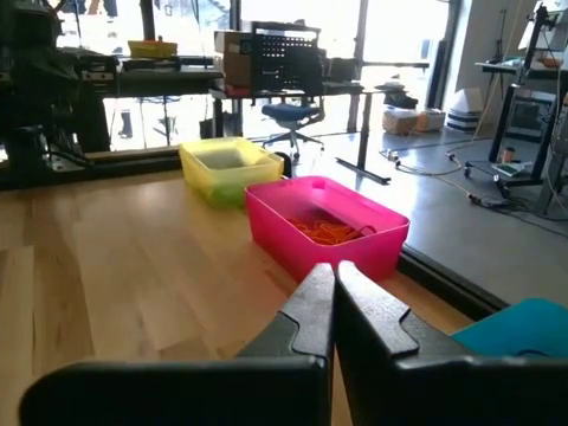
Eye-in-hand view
The spot at (45, 172) appears at a camera distance of 0.66 metres.
The picture puts the spot at (400, 128) at a depth of 4.58 metres.
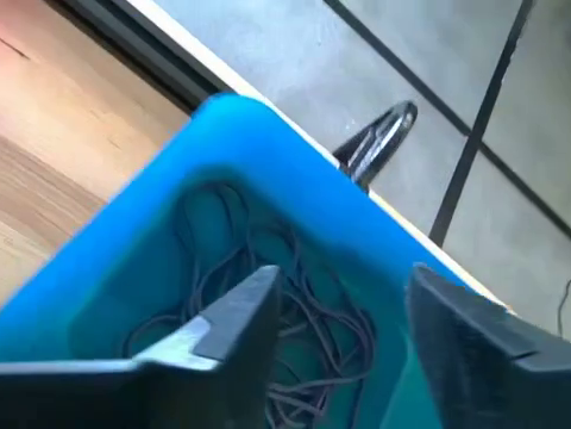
The spot at (543, 68) appears at a camera distance of 2.19 metres.
The picture puts the spot at (349, 24) at a depth of 1.58 metres.
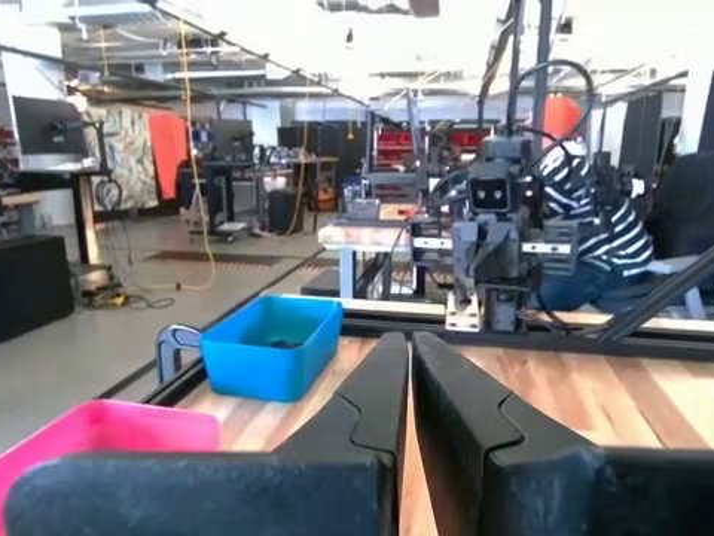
The spot at (43, 326) appears at a camera distance of 3.25 metres.
The picture puts the spot at (662, 365) at a depth of 0.62 metres.
